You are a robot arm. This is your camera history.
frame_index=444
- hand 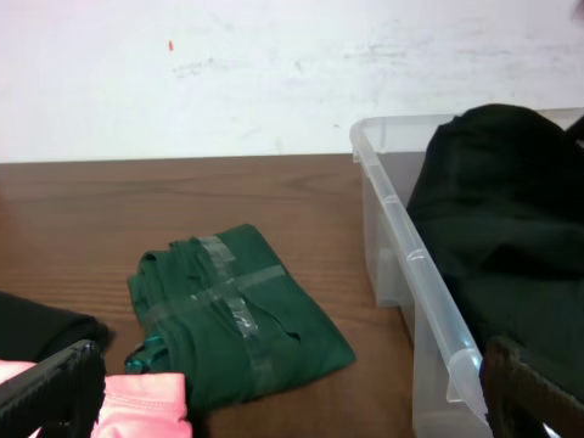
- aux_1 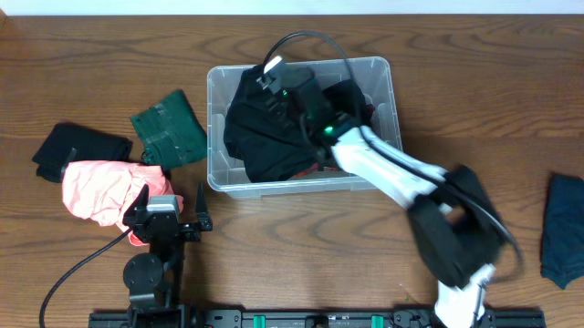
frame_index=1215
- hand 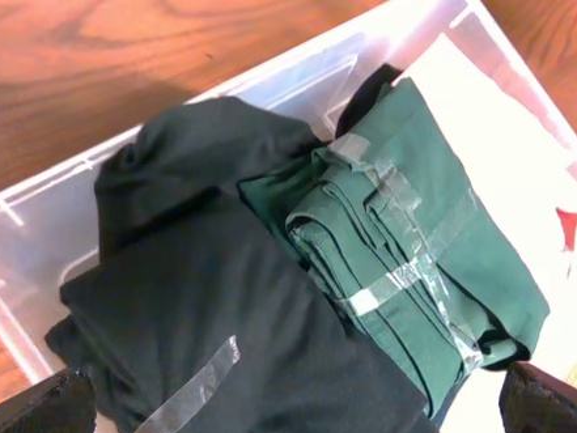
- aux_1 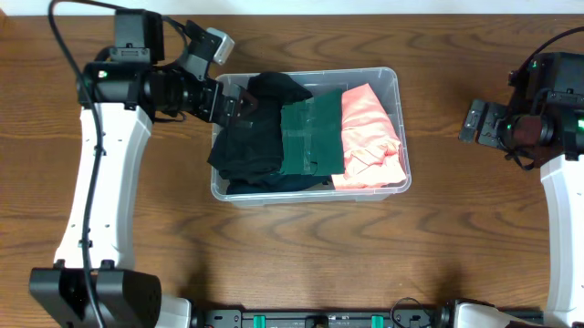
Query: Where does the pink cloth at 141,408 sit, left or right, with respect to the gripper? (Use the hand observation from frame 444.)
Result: Left
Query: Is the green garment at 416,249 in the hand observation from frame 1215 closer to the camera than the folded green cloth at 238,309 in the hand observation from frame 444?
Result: Yes
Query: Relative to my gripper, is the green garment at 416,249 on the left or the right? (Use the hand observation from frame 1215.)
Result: Right
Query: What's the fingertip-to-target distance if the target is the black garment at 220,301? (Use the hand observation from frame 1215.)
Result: Around 5 inches
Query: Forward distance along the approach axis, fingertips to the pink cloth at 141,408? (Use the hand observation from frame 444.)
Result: Around 3 inches
